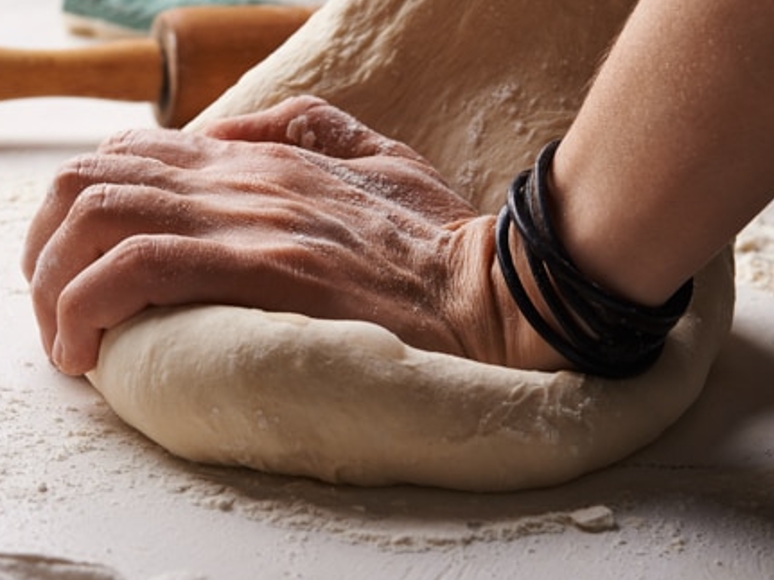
Looking at the picture, what's the actual width of the black bracelet seen at <573, 293>?
A) 14.3 centimeters B) 7.3 centimeters
=> B) 7.3 centimeters
whats closer to the camera the black bracelet seen at <573, 293> or the wooden rolling pin seen at <83, 70>
A) the wooden rolling pin B) the black bracelet
=> B) the black bracelet
how far away is the raw dough ball seen at <390, 395> from the camera in this shot
A) 34.0 centimeters B) 64.7 centimeters
=> B) 64.7 centimeters
